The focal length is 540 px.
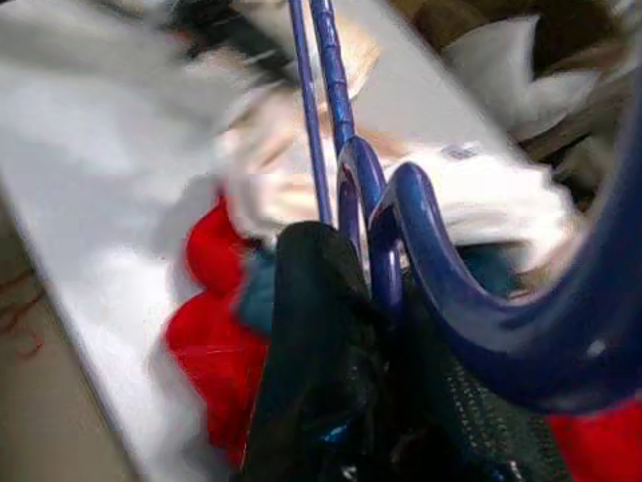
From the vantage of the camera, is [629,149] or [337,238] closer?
[629,149]

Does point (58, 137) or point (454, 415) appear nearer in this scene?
point (454, 415)

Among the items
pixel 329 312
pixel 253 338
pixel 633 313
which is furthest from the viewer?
pixel 253 338

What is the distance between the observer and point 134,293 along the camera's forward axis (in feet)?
1.187

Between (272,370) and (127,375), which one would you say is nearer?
(272,370)

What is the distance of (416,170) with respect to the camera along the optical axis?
0.084 m

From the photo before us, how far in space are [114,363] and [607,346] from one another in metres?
0.323

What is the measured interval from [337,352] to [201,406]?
0.982 feet

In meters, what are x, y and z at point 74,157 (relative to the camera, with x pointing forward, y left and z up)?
(0.402, 0.182, 0.062)

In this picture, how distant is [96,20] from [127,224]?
0.760ft

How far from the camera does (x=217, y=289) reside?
0.356m

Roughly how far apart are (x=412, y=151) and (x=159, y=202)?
28.0 centimetres

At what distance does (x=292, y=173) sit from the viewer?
1.324 ft

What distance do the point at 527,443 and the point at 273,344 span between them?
1.27 inches

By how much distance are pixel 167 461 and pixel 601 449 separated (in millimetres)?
268

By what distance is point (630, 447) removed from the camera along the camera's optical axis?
34.4 cm

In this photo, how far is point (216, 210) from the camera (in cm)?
39.9

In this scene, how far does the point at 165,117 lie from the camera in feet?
1.549

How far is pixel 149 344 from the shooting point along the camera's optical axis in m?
0.346

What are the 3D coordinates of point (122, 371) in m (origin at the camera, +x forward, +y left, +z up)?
(0.327, 0.119, -0.078)

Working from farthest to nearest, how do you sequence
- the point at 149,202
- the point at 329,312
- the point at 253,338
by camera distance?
the point at 149,202 → the point at 253,338 → the point at 329,312

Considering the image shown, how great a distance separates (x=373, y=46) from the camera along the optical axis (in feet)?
2.484

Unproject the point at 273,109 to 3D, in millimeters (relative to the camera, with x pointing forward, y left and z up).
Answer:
(425, 37, 104)
